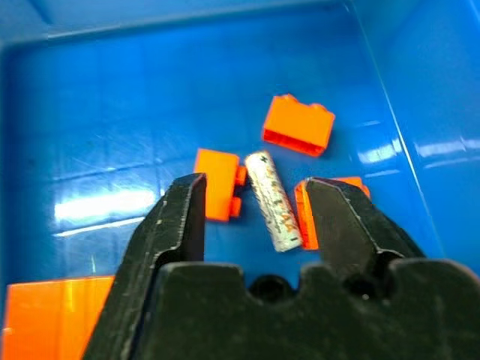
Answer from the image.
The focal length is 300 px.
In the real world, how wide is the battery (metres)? 0.013
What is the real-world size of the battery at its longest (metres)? 0.046
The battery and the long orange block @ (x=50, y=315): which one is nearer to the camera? long orange block
